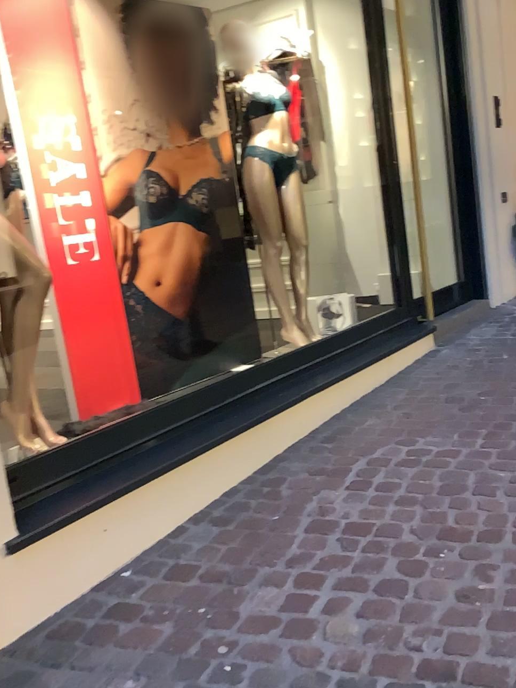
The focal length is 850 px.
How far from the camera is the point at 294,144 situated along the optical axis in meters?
4.54

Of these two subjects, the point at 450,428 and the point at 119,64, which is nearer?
the point at 450,428

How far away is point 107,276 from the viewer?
373 cm

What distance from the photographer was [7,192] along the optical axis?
3.12m

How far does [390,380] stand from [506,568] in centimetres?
192

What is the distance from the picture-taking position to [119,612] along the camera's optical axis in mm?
2413

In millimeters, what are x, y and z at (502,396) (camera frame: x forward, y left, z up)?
(3772, -1096, -235)

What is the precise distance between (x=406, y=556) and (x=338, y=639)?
46 cm

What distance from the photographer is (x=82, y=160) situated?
11.9ft

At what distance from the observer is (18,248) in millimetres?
3121

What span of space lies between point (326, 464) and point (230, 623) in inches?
43.9

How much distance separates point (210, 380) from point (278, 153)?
4.29 feet

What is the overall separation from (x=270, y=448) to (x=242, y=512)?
48 cm

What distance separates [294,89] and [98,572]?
295 centimetres

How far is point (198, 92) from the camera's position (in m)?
4.22

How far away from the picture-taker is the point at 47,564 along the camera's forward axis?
8.06 ft

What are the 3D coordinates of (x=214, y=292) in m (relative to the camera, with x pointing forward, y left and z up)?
(4.33, 0.22, 0.26)

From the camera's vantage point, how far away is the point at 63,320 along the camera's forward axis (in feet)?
11.8

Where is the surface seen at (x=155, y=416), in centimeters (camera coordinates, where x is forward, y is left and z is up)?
(317, 38, -27)
